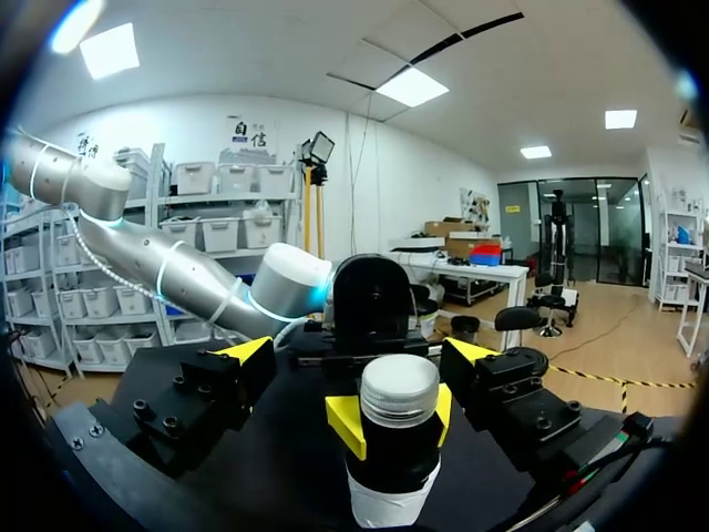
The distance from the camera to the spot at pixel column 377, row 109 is 226.4 cm.
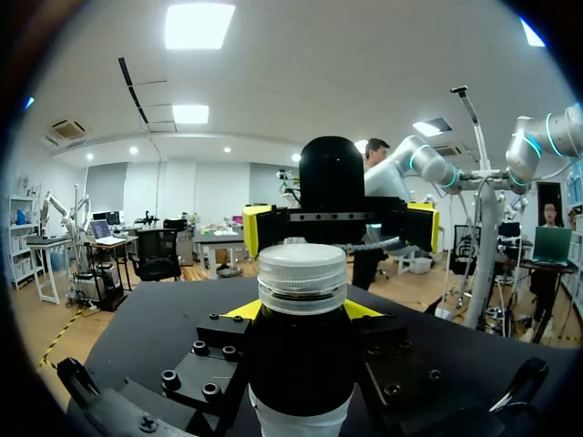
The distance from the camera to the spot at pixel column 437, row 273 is 307.8 cm.
